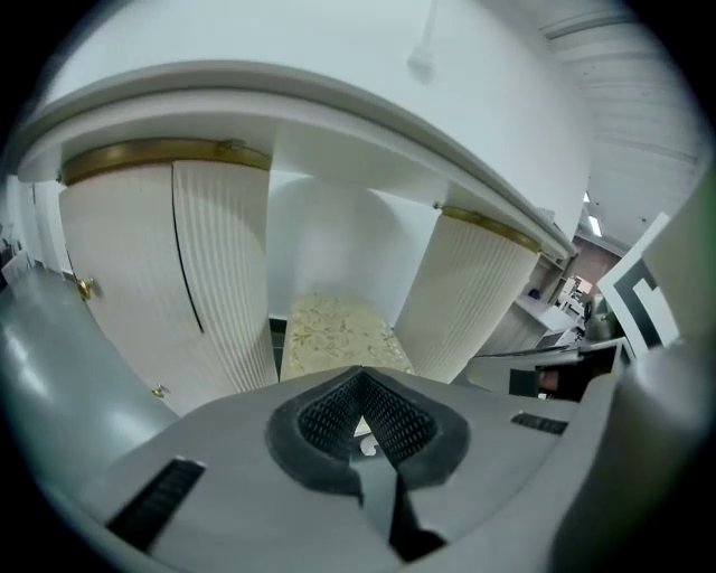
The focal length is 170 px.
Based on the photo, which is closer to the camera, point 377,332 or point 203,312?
point 203,312

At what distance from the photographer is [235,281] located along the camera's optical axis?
0.225 m

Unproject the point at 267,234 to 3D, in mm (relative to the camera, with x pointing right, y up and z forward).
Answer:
(-337, 183, 562)

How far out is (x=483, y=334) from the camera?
0.356 metres

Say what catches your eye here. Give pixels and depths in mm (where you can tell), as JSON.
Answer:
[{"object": "dressing table", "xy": [336, 99]}, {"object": "stool", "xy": [333, 327], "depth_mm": 346}]

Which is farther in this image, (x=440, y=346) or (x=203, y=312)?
(x=440, y=346)

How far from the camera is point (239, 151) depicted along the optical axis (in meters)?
0.143

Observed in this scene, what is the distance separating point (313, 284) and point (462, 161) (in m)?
0.659

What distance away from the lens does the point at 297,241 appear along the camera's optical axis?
59.6 cm

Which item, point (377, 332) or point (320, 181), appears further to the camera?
point (320, 181)

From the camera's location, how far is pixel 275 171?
1.523 feet

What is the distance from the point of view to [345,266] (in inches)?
26.84

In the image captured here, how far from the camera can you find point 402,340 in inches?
19.84

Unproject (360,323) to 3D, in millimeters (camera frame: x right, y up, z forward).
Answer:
(2, -91, 376)

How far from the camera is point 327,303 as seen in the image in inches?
16.32

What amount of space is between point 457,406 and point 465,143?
0.171 m

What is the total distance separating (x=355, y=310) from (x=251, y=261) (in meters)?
0.258

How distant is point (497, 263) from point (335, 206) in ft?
1.687
